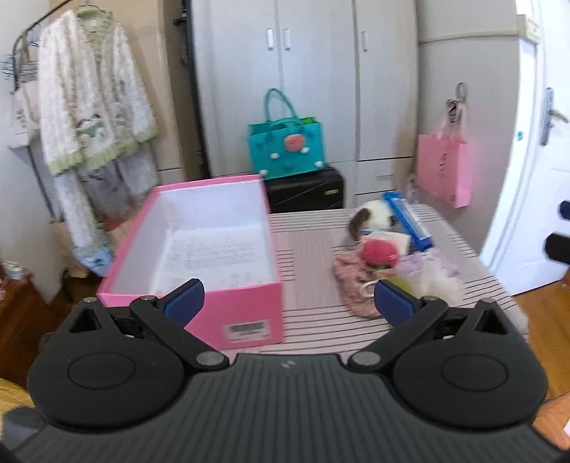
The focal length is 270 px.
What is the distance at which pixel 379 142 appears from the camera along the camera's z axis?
1.243m

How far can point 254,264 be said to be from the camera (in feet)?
1.406

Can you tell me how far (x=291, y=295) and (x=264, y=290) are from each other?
0.137 metres

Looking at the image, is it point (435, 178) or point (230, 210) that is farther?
point (435, 178)

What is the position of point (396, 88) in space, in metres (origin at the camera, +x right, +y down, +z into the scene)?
(0.531, -0.637, 1.105)

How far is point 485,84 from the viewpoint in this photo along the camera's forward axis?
675 millimetres

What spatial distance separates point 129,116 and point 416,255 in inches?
44.45

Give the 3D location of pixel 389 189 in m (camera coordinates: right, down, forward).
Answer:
(0.564, -0.167, 1.390)

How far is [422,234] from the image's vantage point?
1.394 feet

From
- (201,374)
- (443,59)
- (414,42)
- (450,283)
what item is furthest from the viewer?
(414,42)

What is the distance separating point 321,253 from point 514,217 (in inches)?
34.42

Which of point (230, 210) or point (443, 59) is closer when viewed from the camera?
point (230, 210)

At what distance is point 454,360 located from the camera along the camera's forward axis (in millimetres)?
51

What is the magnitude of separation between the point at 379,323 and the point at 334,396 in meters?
0.314

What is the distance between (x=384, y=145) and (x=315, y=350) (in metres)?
1.190

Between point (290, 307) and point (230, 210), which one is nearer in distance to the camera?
point (290, 307)

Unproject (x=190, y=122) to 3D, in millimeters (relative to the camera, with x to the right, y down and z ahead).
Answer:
(-514, -515, 1281)

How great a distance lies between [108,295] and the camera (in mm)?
226

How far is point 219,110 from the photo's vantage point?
3.418 ft

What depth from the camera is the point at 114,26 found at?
2.293 feet

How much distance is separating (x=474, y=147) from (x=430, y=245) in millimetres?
693

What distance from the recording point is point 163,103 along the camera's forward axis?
1064mm

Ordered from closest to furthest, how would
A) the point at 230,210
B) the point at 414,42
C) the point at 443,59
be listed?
the point at 230,210 < the point at 443,59 < the point at 414,42
